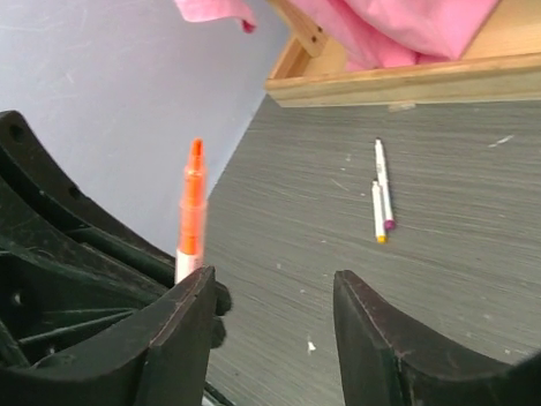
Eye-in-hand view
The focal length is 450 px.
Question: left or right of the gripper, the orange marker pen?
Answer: left

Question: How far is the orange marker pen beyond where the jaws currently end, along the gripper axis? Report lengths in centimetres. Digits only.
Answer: 2.0

